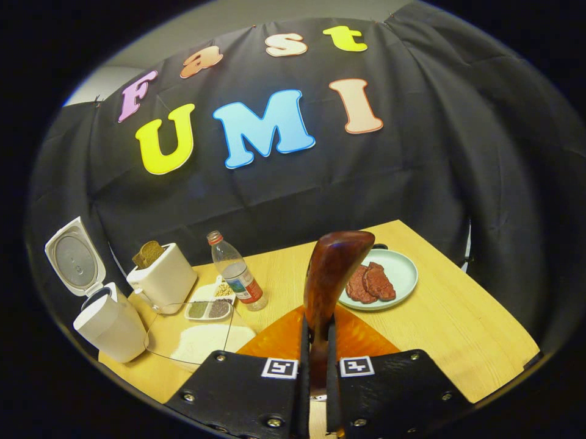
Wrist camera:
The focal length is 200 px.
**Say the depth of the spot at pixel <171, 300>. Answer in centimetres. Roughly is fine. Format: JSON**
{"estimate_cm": 45}

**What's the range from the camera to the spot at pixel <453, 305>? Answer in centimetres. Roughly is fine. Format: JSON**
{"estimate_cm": 22}

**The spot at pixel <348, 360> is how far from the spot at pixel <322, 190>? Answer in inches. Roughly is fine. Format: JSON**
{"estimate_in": 27}

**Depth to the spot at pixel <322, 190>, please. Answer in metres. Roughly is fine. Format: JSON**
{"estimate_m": 0.71}

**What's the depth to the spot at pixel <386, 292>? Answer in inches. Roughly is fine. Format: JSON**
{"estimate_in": 12}

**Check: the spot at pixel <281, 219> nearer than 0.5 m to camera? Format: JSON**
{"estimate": false}

